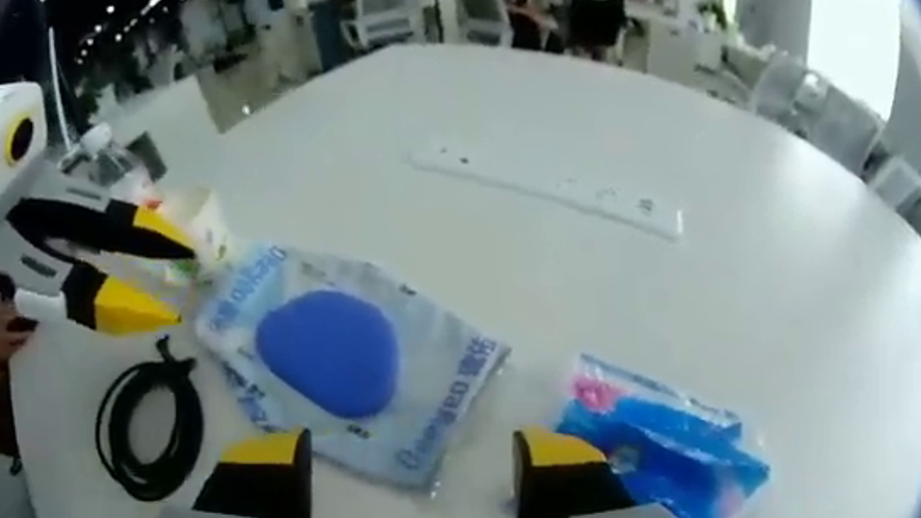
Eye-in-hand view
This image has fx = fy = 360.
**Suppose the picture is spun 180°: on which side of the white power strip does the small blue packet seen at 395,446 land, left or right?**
Right.

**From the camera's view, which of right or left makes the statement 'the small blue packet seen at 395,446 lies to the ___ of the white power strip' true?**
Left.

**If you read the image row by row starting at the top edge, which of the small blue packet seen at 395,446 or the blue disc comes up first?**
The blue disc.

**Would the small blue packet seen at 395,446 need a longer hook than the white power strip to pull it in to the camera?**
No.

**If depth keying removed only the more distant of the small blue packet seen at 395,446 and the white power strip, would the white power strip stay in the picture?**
No.

